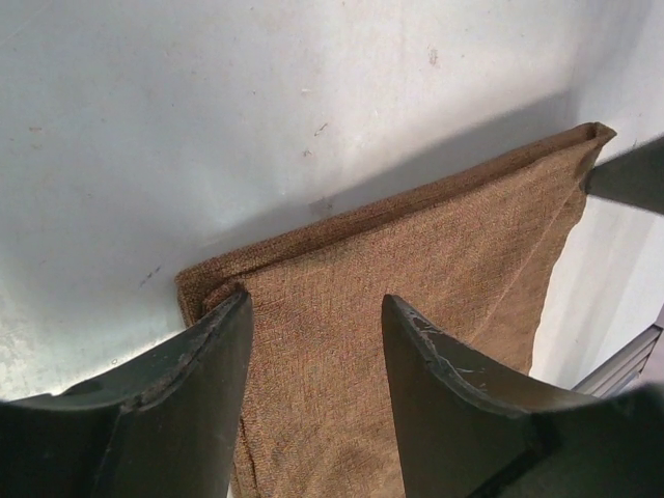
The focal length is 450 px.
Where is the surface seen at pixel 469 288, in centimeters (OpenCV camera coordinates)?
(6.9, 2.0, 22.6)

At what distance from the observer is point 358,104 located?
5.99 inches

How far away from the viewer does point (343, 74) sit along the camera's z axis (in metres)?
0.143

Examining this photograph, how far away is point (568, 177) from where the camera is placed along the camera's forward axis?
0.240m

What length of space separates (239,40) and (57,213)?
64mm

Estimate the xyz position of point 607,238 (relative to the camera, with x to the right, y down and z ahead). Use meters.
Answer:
(0.222, -0.009, 0.366)

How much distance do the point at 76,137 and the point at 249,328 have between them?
7.6 centimetres

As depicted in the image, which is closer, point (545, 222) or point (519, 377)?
point (519, 377)

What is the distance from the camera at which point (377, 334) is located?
0.197 m

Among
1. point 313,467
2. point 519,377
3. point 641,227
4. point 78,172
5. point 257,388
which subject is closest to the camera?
point 519,377

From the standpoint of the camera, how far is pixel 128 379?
76 millimetres

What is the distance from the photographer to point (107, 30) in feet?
0.323

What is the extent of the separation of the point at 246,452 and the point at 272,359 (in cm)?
4.0

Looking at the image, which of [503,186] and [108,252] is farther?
[503,186]

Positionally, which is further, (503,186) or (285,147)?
(503,186)

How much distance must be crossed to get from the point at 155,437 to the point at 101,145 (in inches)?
2.90

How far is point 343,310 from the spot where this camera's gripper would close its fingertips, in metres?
0.030

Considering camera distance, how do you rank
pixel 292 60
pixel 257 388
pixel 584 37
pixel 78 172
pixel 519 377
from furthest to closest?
pixel 584 37
pixel 257 388
pixel 292 60
pixel 78 172
pixel 519 377

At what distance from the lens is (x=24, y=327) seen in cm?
11.1

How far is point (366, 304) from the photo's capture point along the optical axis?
18.4cm

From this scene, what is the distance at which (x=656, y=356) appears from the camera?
2.250ft

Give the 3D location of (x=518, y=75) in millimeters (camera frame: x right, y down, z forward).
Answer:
(84, -78, 204)

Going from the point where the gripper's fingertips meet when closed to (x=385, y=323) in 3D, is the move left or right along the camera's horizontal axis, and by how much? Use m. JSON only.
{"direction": "right", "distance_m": 0.024}

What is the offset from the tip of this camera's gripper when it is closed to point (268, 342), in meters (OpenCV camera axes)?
(-0.016, 0.015, 0.009)

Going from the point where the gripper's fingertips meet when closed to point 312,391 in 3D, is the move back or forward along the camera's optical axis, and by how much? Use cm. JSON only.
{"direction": "forward", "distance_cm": 3.4}

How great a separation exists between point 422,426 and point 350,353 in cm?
10.1

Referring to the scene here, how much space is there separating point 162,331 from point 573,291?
33.6 centimetres
